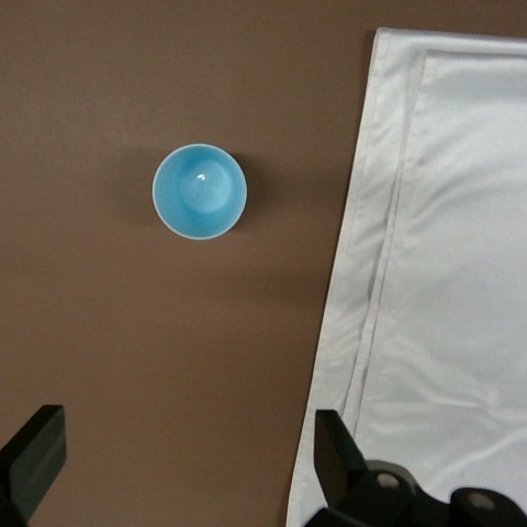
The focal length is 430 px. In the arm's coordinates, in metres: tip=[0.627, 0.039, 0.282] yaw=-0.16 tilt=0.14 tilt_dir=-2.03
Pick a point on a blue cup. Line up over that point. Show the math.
Blue cup: pixel (199, 191)
Going straight down, the gripper lands at: (218, 268)
Error right in the image: about -0.018 m
Error up in the image: about 0.079 m
Image right, in the arm's axes = (cos(yaw), sin(yaw)) = (cos(-0.16), sin(-0.16)) = (0.987, -0.159)
Image up, in the arm's axes = (-sin(yaw), cos(yaw)) = (0.159, 0.987)
Move = error right * image right + error up * image up = -0.018 * (0.987, -0.159) + 0.079 * (0.159, 0.987) = (-0.005, 0.081) m
Target = tip + move = (0.627, 0.039) + (-0.005, 0.081) = (0.622, 0.120) m
Length of the move = sqrt((-0.005)^2 + 0.081^2) = 0.081 m
Lined up before the move (within 0.02 m)? 0.081 >= 0.02, so no
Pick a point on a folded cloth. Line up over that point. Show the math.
Folded cloth: pixel (456, 275)
Going straight down, the gripper lands at: (218, 268)
Error right in the image: about 0.245 m
Error up in the image: about -0.008 m
Image right, in the arm's axes = (cos(yaw), sin(yaw)) = (cos(-0.16), sin(-0.16)) = (0.987, -0.159)
Image up, in the arm's axes = (-sin(yaw), cos(yaw)) = (0.159, 0.987)
Move = error right * image right + error up * image up = 0.245 * (0.987, -0.159) + (-0.008) * (0.159, 0.987) = (0.241, -0.047) m
Target = tip + move = (0.627, 0.039) + (0.241, -0.047) = (0.868, -0.008) m
Length of the move = sqrt(0.241^2 + (-0.047)^2) = 0.246 m
Lined up before the move (within 0.02 m)? 0.246 >= 0.02, so no
